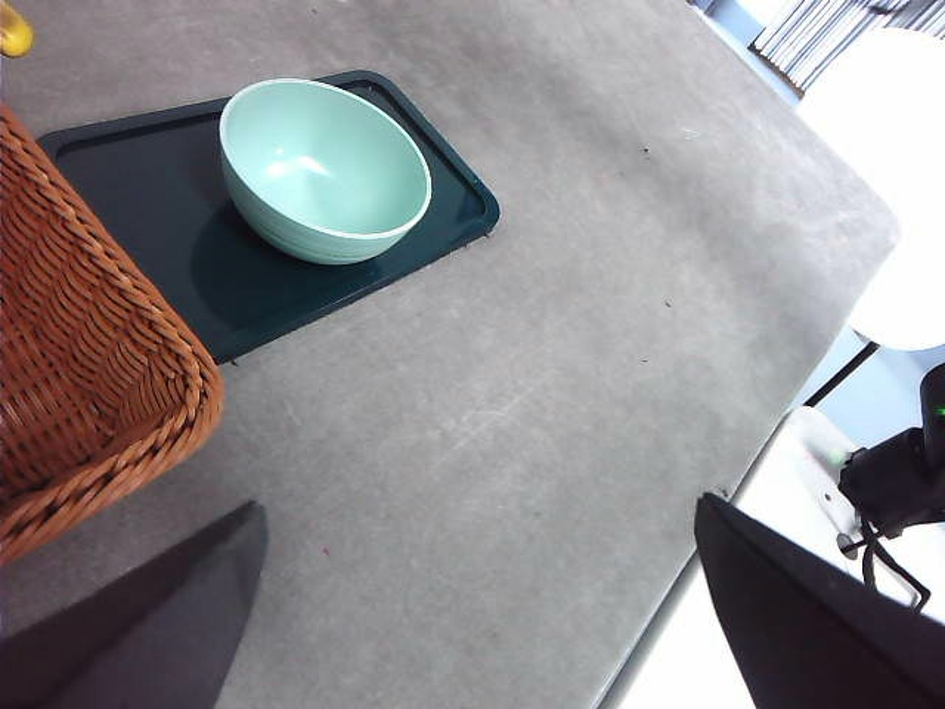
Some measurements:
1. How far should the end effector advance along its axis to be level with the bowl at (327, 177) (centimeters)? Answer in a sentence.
Projected onto the approach axis, the distance from the fingertips to the bowl at (327, 177) comes to 35.6 cm.
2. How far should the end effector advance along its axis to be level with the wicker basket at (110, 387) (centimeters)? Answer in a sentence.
Projected onto the approach axis, the distance from the fingertips to the wicker basket at (110, 387) comes to 16.9 cm.
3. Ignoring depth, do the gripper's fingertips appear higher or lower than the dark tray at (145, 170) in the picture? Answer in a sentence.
The gripper's fingertips are lower in the picture.
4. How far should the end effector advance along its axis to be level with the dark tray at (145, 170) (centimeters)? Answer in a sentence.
Projected onto the approach axis, the distance from the fingertips to the dark tray at (145, 170) comes to 29.9 cm.
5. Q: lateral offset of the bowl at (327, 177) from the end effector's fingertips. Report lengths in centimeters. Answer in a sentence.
The left/right displacement of the bowl at (327, 177) relative to the tool tip is 10.5 cm left.
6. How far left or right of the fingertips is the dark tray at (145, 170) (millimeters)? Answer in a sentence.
The lateral move that lines the hand up with the dark tray at (145, 170) is 197 mm left.
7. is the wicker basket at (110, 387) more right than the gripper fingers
no
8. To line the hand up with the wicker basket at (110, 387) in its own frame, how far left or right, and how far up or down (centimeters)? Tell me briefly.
Move 16.6 cm left and 4.7 cm down.
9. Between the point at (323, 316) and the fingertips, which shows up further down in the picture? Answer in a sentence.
The fingertips are further down in the picture.
